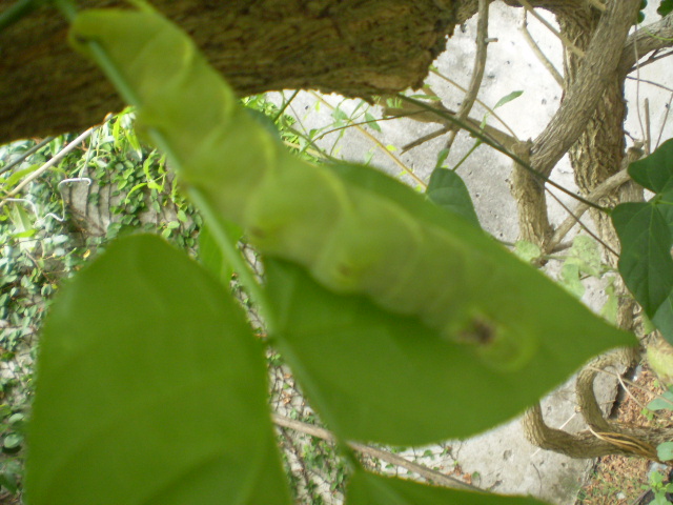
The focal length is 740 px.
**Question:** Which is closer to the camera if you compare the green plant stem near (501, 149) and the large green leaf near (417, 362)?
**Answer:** large green leaf

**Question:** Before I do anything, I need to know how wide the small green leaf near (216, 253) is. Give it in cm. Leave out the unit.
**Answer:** 1.7

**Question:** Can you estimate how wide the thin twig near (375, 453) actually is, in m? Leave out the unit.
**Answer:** 0.003

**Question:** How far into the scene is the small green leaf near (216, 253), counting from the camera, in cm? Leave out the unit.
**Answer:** 20.7

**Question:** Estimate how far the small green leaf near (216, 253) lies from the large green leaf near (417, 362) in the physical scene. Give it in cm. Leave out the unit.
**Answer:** 7.8

